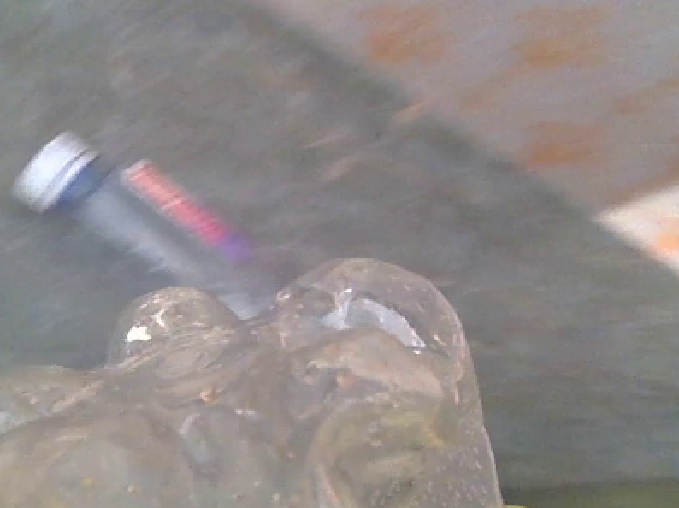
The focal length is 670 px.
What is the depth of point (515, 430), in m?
0.43
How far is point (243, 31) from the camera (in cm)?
41.0
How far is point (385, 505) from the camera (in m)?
0.07
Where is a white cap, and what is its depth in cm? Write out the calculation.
Location: (67, 156)
Endpoints: (34, 156), (68, 185)
Apparent size = √((68 - 34)² + (185 - 156)²) = 45 px
True size ≈ 1.9 cm
Distance from the camera = focal length · true size / apparent size = 670 · 1.9 / 45 = 28.3 cm
